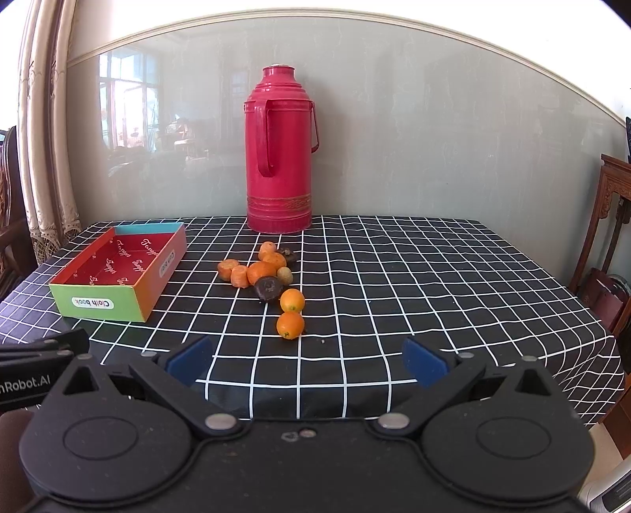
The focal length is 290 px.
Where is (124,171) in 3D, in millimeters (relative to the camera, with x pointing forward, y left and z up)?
(675, 514, 268)

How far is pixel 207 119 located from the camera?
0.633 m

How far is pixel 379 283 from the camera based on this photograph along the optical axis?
0.439 meters

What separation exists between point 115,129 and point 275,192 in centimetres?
52.5

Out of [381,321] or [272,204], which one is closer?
[381,321]

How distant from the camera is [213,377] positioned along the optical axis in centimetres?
27.0

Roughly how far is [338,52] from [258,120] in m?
0.309

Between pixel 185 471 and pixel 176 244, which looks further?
pixel 176 244

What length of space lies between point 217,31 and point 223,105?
0.210 metres

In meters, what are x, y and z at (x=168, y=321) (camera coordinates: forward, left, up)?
(0.345, 0.180, -0.070)

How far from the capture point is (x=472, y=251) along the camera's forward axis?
1.815 ft

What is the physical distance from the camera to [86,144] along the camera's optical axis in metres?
0.625

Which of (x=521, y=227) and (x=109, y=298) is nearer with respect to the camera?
(x=109, y=298)

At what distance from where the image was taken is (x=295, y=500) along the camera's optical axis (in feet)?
0.118

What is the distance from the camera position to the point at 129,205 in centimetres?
71.7

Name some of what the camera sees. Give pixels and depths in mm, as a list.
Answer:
- fruits [262, 272]: 406 mm
- orange kumquat [292, 300]: 358 mm
- glossy grey-green wall panel [434, 138]: 661 mm
- upright red thermos [279, 158]: 543 mm

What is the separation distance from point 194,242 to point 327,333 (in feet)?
1.222

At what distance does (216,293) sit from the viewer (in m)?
0.412
